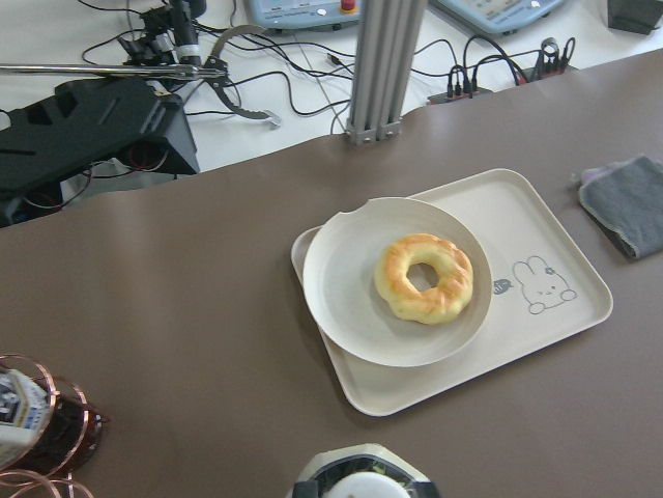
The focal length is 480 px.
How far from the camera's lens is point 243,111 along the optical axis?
788mm

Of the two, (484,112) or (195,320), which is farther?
(484,112)

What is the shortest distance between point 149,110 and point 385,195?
1.065ft

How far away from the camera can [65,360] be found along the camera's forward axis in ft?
1.573

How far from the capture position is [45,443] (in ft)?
1.178

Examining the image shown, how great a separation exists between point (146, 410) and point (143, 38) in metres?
0.605

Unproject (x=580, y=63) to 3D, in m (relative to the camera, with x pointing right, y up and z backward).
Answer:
(0.457, 0.345, -0.883)

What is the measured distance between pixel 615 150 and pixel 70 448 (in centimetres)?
70.2

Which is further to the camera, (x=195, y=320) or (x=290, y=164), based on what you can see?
(x=290, y=164)

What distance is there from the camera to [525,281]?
535 mm

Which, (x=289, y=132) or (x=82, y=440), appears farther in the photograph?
(x=289, y=132)

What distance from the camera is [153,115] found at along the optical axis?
0.625 meters

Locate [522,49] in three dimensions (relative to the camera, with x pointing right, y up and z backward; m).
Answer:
(0.357, 0.379, -0.902)

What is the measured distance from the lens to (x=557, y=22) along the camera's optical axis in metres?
0.948

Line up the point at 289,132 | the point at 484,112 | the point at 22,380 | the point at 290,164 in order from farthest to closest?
1. the point at 289,132
2. the point at 484,112
3. the point at 290,164
4. the point at 22,380

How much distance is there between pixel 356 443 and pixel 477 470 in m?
0.111

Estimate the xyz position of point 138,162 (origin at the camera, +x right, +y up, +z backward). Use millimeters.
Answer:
(-273, 126, -681)

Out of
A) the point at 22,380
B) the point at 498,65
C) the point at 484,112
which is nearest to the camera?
the point at 22,380

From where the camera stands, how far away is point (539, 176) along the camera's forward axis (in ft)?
2.007

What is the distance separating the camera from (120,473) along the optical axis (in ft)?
1.404

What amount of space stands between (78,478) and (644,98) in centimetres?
83.9

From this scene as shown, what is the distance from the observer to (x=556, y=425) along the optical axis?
0.459m

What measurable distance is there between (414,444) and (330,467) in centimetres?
28.8
